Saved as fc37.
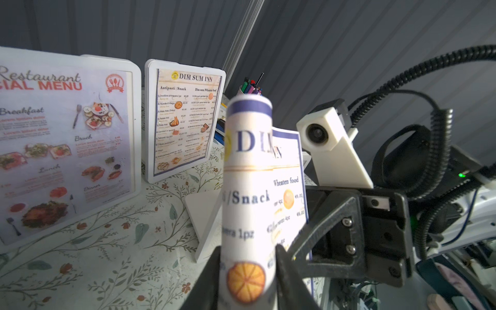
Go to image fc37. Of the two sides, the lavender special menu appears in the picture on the left.
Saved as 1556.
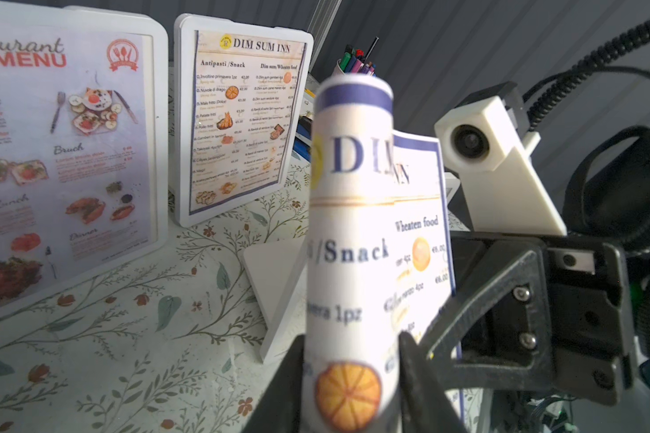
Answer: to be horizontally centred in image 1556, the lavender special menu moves right.
